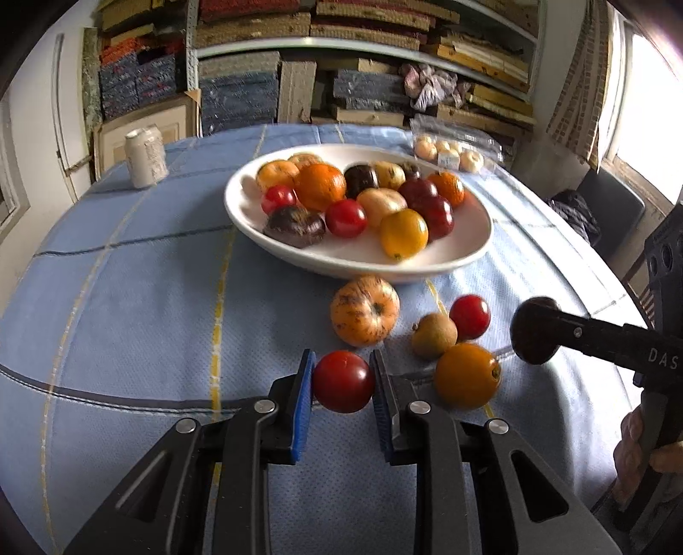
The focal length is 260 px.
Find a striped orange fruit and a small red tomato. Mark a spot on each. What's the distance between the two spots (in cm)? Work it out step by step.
Striped orange fruit: at (364, 309), depth ≈ 13.8 cm
Small red tomato: at (469, 316), depth ≈ 15.6 cm
Gap across the image ≈ 7.1 cm
Depth gap = 15.6 − 13.8 = 1.8 cm
Total distance = √(gap across the image² + depth gap²) = √(7.1² + 1.8²) = 7.3 cm
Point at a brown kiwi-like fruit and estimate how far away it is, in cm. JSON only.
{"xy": [433, 335], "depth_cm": 14.3}
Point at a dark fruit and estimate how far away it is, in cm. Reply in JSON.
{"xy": [533, 331], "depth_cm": 12.0}
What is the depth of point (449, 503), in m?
0.040
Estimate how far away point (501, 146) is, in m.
1.208
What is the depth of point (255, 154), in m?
0.371
